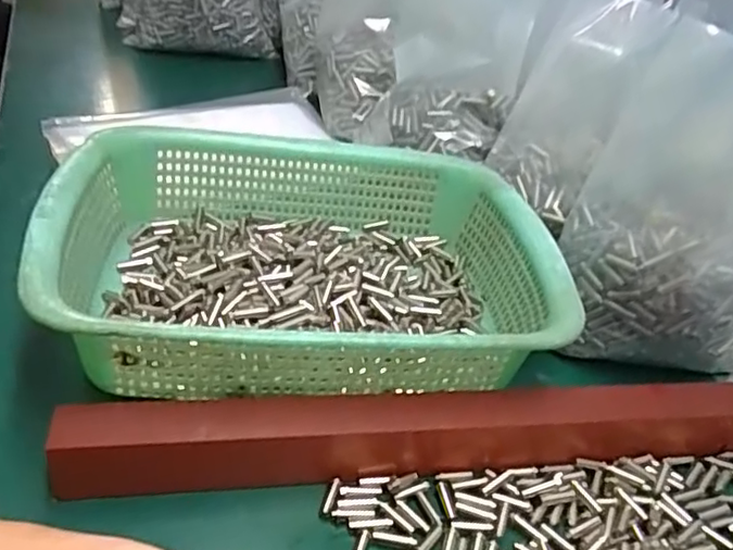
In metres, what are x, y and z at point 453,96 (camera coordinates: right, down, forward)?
(0.072, -0.148, 0.548)

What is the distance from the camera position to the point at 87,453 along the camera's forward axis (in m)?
0.297

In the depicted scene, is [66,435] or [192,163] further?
[192,163]

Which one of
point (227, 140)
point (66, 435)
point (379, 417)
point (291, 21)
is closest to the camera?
point (66, 435)

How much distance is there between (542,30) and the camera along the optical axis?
20.52 inches

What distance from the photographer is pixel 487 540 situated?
12.65 inches

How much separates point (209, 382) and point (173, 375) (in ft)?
0.060

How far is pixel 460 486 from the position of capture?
34.9 centimetres

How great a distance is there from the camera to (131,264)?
44.4 cm

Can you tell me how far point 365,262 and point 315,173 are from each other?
0.090 meters

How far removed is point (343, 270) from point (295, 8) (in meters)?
0.453

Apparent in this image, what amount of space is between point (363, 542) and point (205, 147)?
0.976ft

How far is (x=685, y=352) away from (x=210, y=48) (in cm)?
65.0

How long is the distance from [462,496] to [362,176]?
25.6cm

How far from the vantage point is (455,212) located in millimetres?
515

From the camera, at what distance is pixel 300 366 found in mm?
345

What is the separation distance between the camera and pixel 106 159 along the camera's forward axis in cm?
44.3

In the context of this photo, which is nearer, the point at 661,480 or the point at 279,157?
the point at 661,480

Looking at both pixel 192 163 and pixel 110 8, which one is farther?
pixel 110 8

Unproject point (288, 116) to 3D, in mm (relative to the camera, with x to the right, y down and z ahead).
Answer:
(-78, -158, 664)

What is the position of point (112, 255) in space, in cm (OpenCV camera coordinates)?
(-16.9, -1.3, 44.3)

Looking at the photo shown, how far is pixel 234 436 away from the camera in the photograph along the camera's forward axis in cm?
31.3

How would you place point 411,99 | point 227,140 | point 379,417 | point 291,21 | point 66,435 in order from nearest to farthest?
1. point 66,435
2. point 379,417
3. point 227,140
4. point 411,99
5. point 291,21
